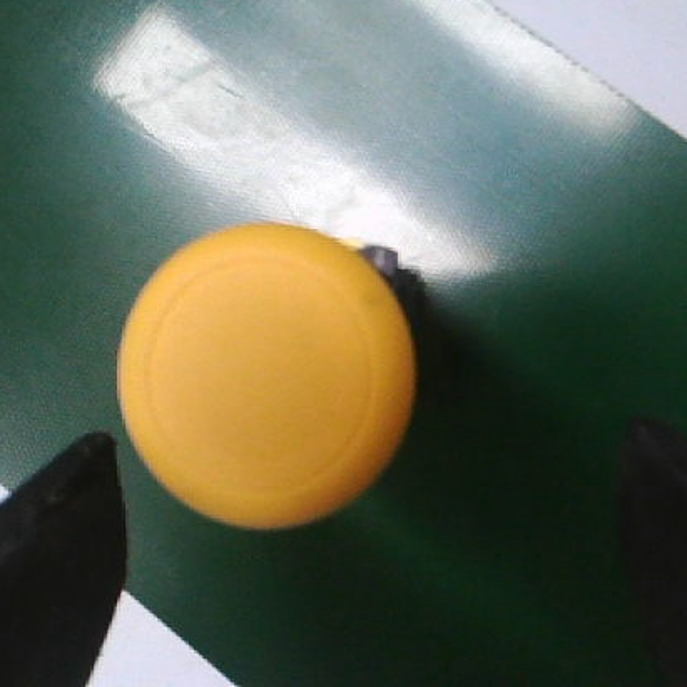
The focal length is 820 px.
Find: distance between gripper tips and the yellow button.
2.6 centimeters
